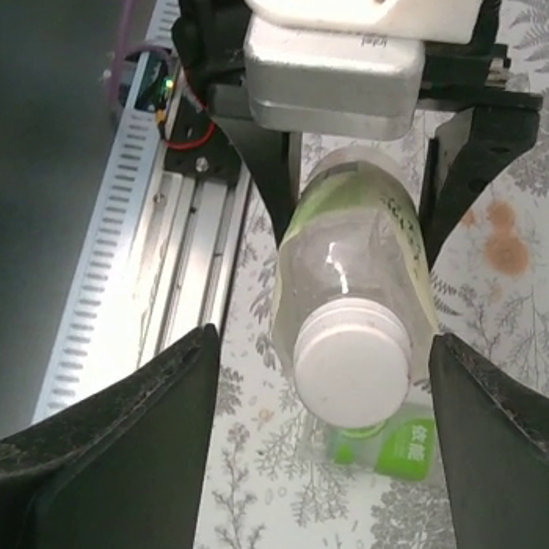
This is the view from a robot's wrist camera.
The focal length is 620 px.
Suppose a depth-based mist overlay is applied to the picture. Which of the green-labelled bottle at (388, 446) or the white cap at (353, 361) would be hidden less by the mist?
The white cap.
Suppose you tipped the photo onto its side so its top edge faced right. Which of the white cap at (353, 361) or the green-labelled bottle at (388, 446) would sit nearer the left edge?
The green-labelled bottle.
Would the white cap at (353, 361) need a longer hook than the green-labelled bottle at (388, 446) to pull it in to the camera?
No.
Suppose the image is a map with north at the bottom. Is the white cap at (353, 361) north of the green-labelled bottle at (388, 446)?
No.
